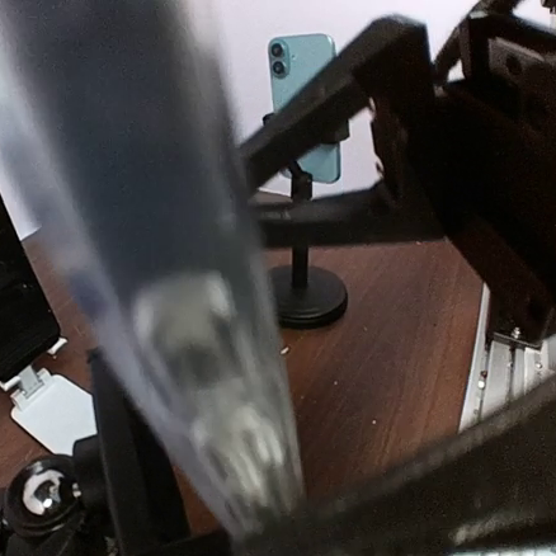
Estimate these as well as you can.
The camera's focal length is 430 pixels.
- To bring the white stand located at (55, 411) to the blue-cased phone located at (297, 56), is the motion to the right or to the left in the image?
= right
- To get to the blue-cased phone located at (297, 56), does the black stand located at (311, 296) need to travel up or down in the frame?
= up
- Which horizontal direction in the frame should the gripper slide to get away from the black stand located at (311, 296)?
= left
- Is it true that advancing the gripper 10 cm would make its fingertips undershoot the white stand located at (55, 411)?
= yes
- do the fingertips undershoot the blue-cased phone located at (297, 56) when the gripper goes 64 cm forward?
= no
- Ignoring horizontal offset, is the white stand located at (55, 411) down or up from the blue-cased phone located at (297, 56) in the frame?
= down
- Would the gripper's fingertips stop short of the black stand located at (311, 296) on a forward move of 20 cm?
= yes
